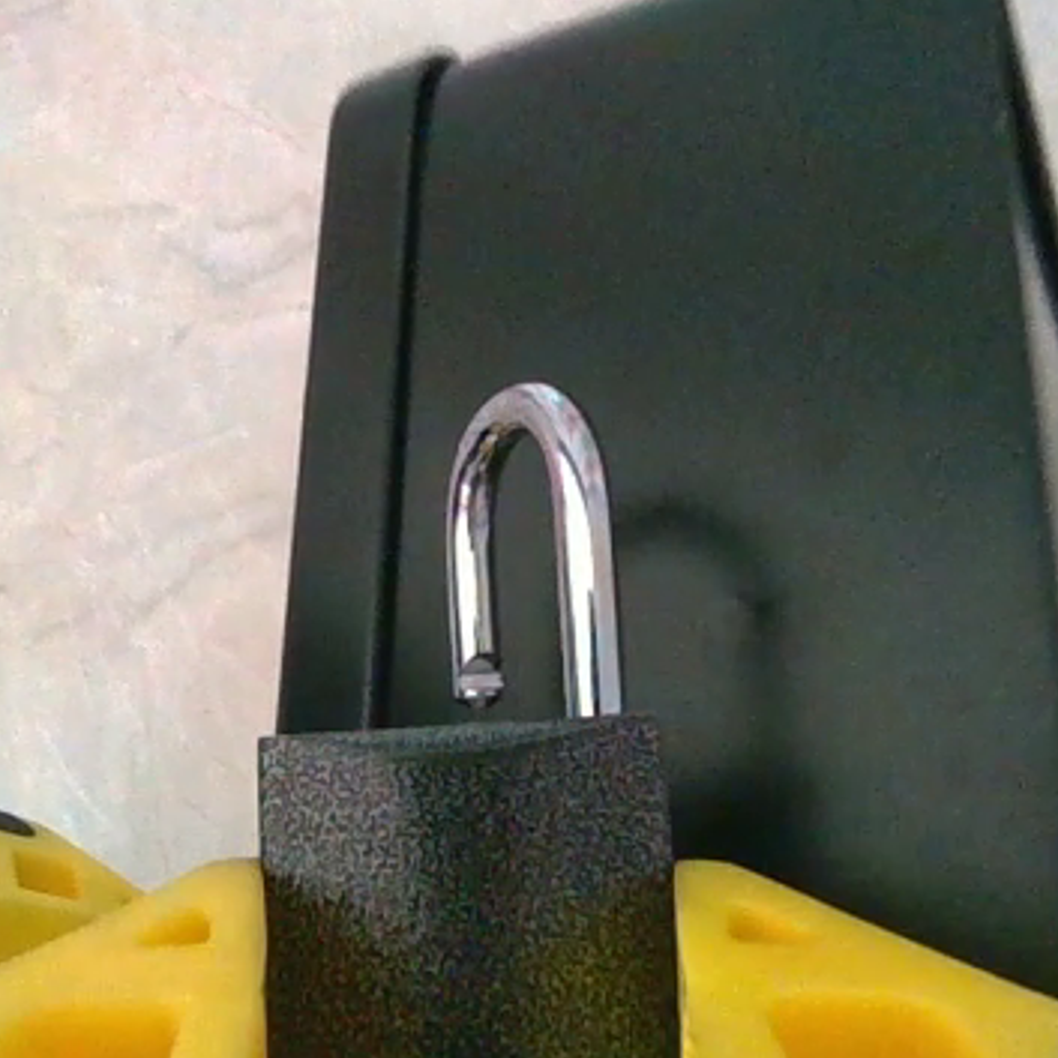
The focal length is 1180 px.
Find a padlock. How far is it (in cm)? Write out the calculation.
Position in the image: (472, 876)
Endpoints: (262, 770), (658, 758)
Size in the image = √((658 − 262)² + (770 − 758)²) = 396 px
Real size ≈ 2.9 cm
Depth = focal length × real size / size in the image = 1180 × 2.9 / 396 = 8.6 cm
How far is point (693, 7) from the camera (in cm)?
14.2
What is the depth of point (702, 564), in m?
0.119
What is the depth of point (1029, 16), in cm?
30.2
